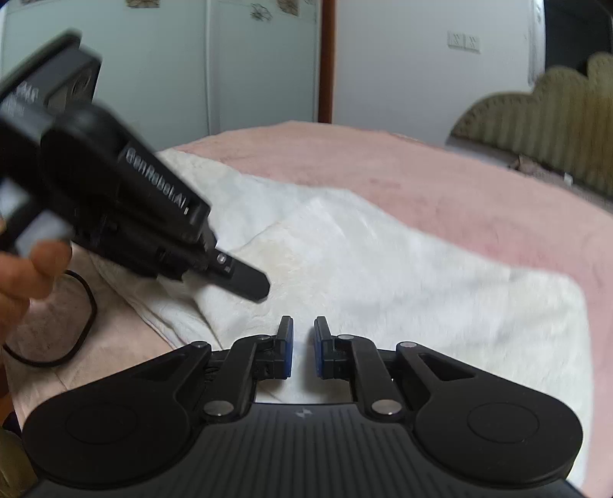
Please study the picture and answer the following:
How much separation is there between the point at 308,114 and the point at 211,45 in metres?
0.771

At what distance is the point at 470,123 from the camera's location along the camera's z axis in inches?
43.27

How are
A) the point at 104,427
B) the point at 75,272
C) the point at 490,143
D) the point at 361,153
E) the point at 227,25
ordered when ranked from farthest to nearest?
the point at 490,143
the point at 227,25
the point at 361,153
the point at 75,272
the point at 104,427

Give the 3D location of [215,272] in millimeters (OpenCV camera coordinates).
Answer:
(-55, 9, 162)

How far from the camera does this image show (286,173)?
0.473 meters

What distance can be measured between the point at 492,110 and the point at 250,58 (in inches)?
44.55

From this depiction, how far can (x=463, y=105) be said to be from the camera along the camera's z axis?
1098mm

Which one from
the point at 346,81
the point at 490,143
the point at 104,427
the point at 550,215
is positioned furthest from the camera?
the point at 346,81

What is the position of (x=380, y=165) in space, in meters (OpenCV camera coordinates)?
(0.138, -0.180, 0.523)

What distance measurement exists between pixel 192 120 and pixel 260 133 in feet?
1.518

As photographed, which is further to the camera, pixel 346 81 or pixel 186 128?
pixel 346 81

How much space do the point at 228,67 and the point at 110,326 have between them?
1159mm

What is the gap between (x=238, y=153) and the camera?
54.9cm

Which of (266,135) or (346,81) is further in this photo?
(346,81)

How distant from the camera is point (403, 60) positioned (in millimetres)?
1162

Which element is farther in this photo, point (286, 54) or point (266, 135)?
point (286, 54)

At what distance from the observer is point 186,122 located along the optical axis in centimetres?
92.3

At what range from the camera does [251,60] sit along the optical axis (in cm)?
103.1

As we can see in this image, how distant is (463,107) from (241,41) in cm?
106.9

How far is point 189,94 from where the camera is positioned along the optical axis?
2.879ft

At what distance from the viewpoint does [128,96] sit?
27.17 inches

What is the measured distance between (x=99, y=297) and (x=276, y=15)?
4.714 feet

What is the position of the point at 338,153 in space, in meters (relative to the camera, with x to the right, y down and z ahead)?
(0.062, -0.219, 0.569)
